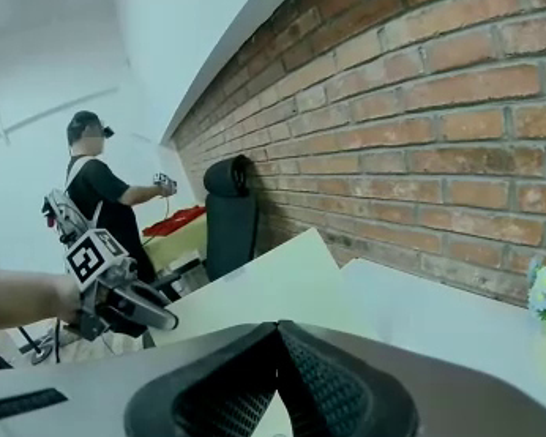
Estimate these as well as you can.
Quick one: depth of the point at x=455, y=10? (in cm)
22.8 cm.
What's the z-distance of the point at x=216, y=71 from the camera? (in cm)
79.5 cm.
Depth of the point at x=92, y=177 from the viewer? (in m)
1.091 m.
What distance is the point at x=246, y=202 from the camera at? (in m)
0.933 m.
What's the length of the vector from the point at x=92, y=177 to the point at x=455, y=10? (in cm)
150.8 cm.
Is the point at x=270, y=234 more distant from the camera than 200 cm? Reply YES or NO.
NO.
